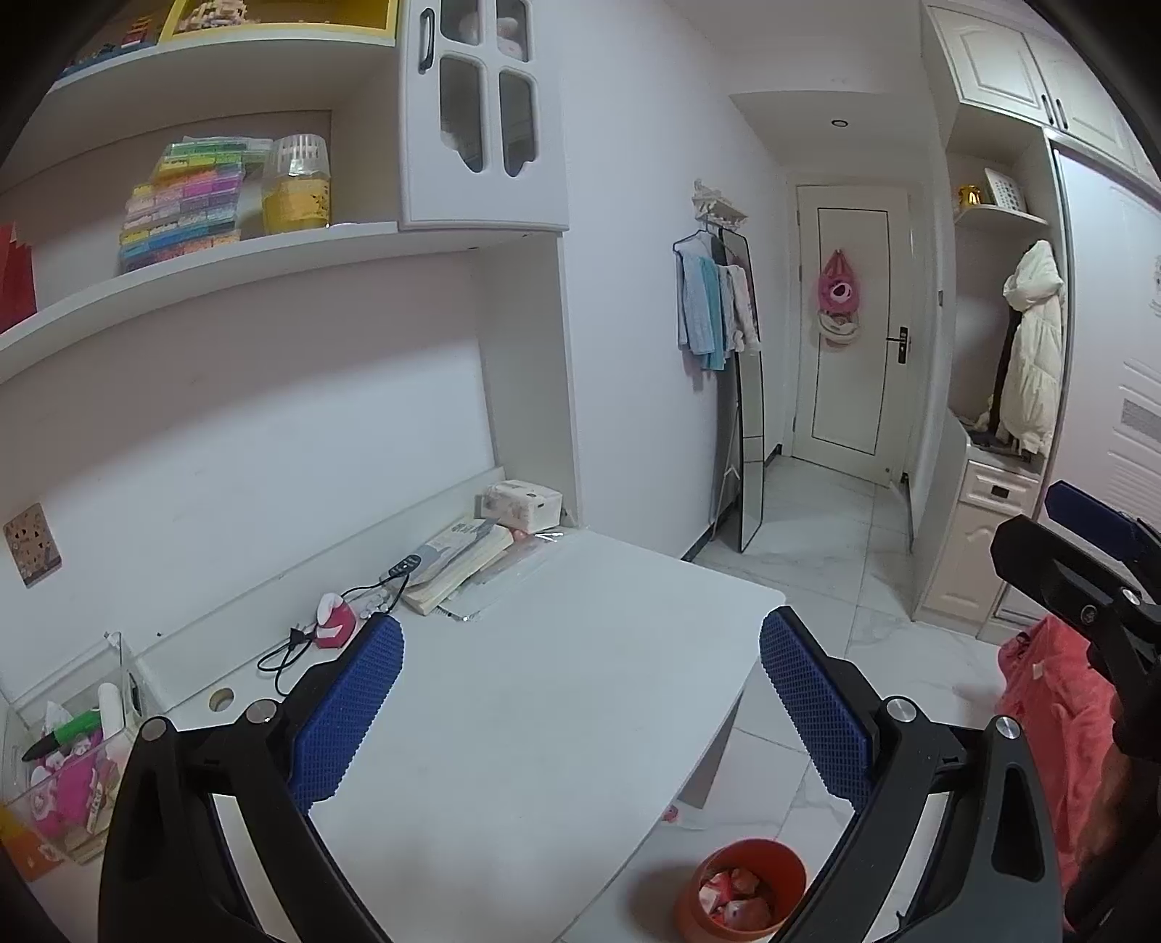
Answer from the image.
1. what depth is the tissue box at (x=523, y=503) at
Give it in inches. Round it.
approximately 30 inches
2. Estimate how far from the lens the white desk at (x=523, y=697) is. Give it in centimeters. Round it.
approximately 50 centimeters
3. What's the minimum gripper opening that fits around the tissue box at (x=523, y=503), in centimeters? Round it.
approximately 9 centimeters
